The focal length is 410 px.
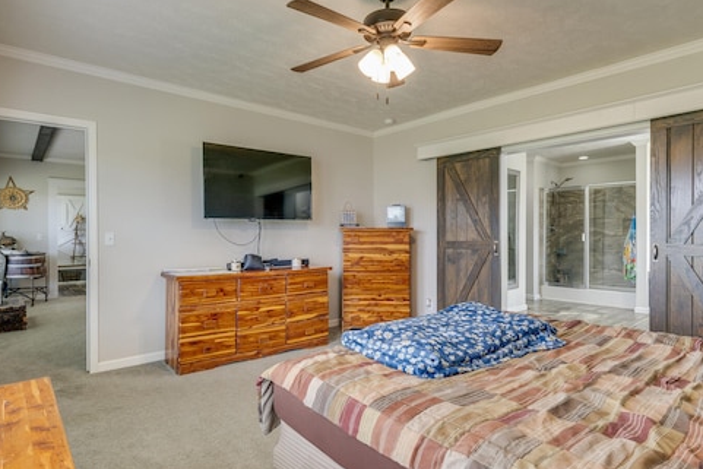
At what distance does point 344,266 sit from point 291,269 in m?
0.78

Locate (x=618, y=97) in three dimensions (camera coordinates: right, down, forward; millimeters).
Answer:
(2190, -1122, 3525)

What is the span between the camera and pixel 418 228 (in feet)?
16.7

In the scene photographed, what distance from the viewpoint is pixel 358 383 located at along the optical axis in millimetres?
1464

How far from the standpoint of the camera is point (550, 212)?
297 inches

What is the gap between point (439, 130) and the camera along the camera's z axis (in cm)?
485

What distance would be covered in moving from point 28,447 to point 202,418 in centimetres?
166

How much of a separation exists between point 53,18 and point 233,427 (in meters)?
2.90

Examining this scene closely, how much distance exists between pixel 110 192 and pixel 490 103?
12.4 ft

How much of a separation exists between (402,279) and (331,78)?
2339 mm

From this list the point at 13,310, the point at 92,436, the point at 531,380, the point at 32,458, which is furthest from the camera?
the point at 13,310

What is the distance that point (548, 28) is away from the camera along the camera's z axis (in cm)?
292

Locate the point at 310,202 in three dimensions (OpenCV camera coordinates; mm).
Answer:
(-482, -364, 4729)

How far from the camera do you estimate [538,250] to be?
287 inches

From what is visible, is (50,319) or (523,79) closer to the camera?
(523,79)

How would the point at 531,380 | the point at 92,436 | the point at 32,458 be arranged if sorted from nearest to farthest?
the point at 32,458, the point at 531,380, the point at 92,436

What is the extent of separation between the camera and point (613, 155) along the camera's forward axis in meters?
6.97

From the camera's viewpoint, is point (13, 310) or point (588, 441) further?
point (13, 310)

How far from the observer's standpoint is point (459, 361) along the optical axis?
166 cm

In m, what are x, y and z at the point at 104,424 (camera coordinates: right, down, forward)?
(-1.57, 1.21, 2.48)

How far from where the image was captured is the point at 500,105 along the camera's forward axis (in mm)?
4288

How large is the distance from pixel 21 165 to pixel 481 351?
874 centimetres

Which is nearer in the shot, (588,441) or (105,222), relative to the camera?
(588,441)
